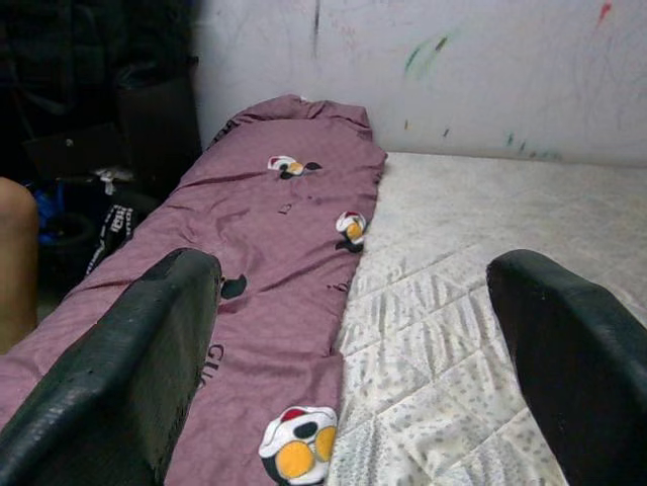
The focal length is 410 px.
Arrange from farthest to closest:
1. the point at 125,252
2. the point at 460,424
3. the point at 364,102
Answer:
the point at 364,102, the point at 125,252, the point at 460,424

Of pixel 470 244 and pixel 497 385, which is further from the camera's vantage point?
pixel 470 244

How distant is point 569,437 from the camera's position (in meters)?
0.07

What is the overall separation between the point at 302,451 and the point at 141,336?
0.44m

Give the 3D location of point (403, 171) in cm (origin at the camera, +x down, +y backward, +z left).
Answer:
(-18.4, -111.7, -21.9)

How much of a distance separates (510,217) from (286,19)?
0.79m

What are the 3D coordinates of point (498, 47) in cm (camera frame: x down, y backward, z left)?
(-50.8, -108.4, -46.5)

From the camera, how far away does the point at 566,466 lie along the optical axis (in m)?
0.07

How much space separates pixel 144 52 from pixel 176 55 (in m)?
0.10

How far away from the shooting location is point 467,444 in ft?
1.54

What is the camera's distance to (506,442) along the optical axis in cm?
47.1

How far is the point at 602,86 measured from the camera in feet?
3.55

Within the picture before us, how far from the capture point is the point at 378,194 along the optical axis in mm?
999

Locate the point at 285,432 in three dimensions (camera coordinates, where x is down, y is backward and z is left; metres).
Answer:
(0.215, -0.459, 0.042)

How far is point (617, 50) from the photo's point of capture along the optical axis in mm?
1040

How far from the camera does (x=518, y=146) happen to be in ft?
3.92

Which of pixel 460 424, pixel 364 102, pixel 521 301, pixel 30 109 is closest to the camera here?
pixel 521 301

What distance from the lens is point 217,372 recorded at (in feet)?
1.74

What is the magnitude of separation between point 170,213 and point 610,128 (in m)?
1.17

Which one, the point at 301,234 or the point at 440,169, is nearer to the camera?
the point at 301,234

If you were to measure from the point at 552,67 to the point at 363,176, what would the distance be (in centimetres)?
59.6

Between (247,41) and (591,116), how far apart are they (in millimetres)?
983

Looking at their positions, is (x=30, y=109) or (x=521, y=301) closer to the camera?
(x=521, y=301)
